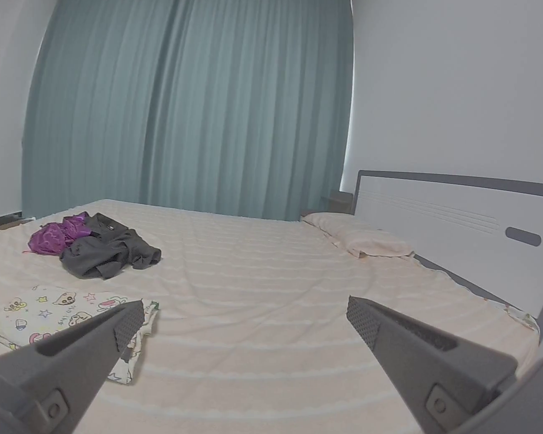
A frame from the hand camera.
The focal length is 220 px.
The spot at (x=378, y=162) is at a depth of 1.5 m.
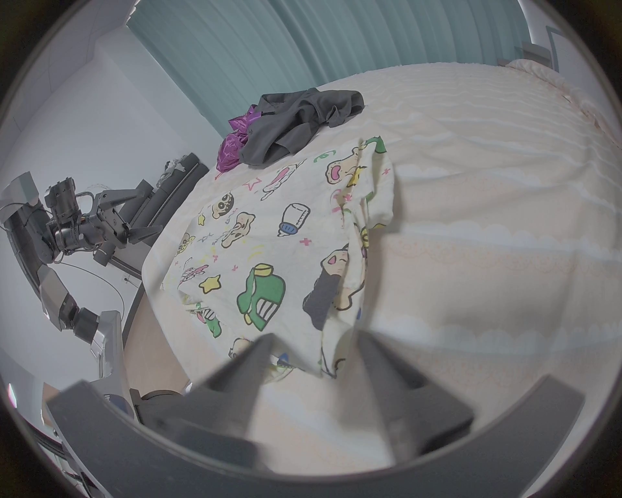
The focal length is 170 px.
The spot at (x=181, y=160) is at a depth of 1.6 m.
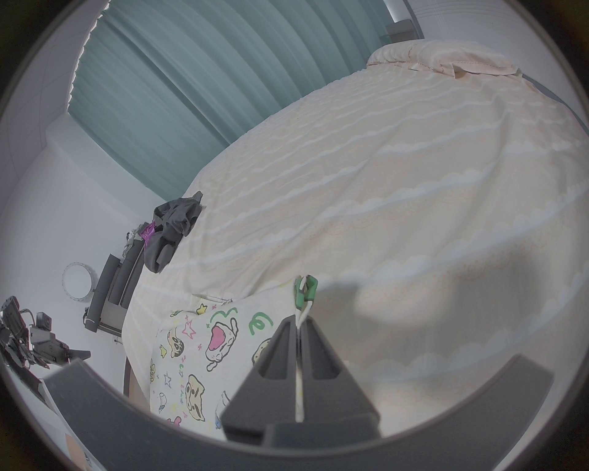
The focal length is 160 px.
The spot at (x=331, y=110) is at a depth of 0.4 m.
